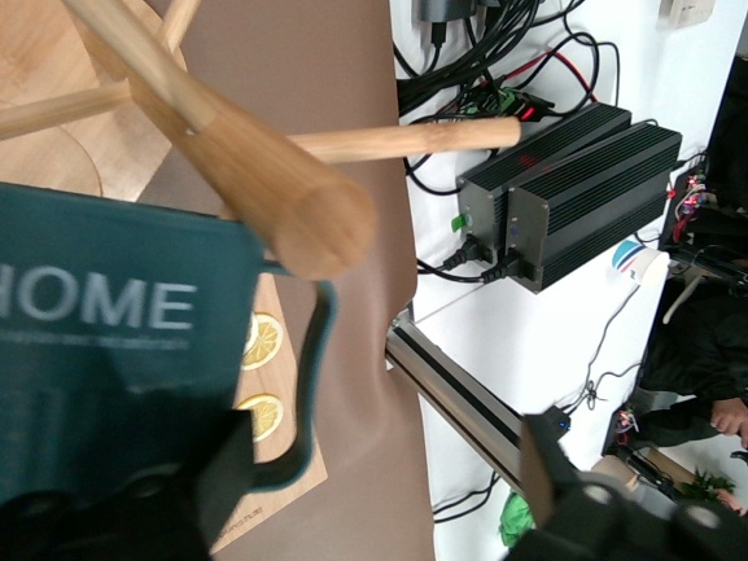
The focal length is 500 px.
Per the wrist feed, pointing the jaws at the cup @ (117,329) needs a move up.
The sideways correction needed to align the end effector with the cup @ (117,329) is 0.058 metres left.
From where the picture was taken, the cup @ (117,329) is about 0.113 metres away.
